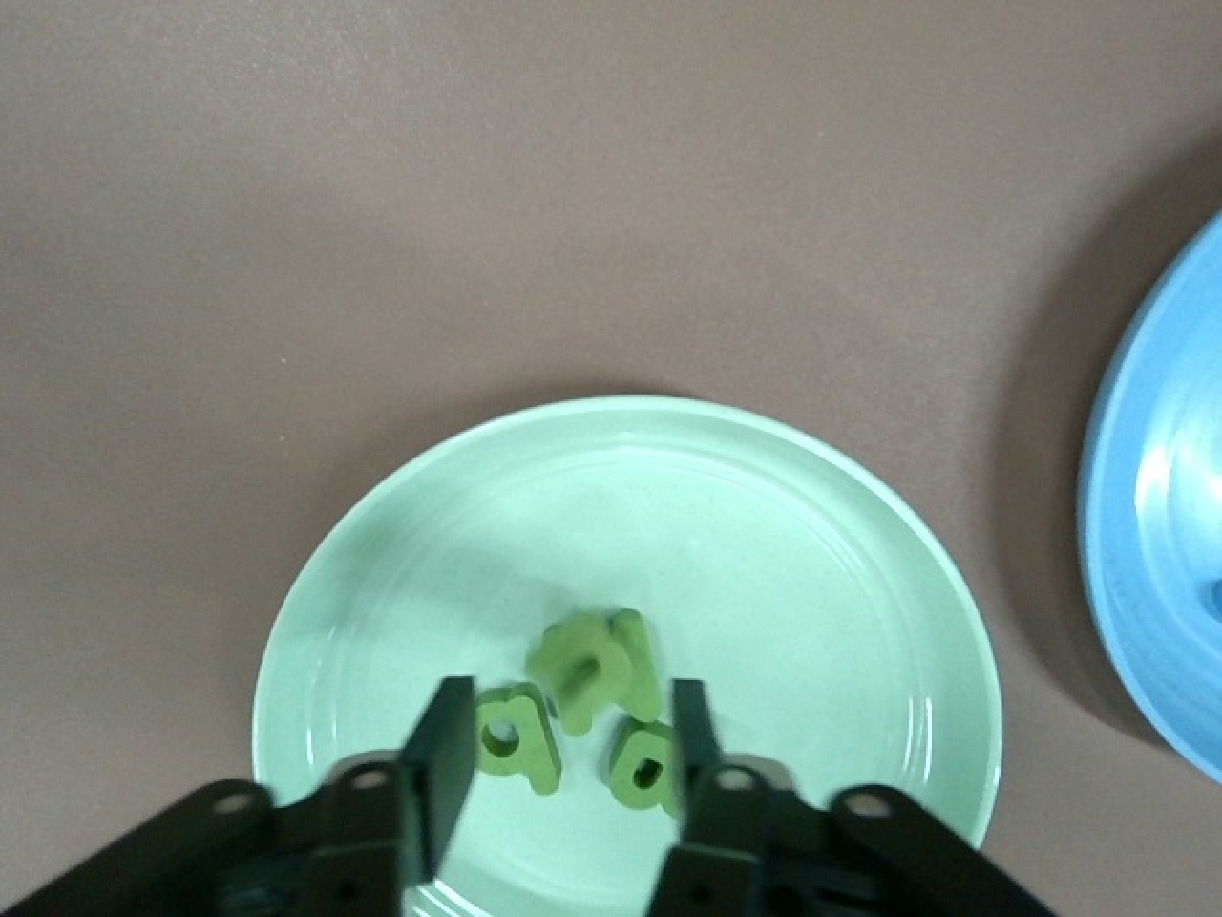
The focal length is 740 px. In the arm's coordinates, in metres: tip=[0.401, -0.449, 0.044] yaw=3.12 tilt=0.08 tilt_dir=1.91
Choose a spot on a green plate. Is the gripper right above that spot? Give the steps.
Green plate: at (787, 581)
Going straight down, the gripper lands at: (575, 676)
Offset right in the image ≈ 0.060 m
Offset up in the image ≈ 0.022 m
Image right, in the arm's axes = (cos(yaw), sin(yaw)) = (cos(3.12), sin(3.12)) = (-1.000, 0.022)
Image up, in the arm's axes = (-sin(yaw), cos(yaw)) = (-0.022, -1.000)
Move = offset right × image right + offset up × image up = 0.060 × (-1.000, 0.022) + 0.022 × (-0.022, -1.000) = (-0.060, -0.021) m
Goal = tip + move = (0.401, -0.449) + (-0.060, -0.021) = (0.341, -0.470) m
Length of the move = √((-0.060)² + (-0.021)²) = 0.064 m
Lined up (within 0.02 m)? 0.064 ≥ 0.02, so no
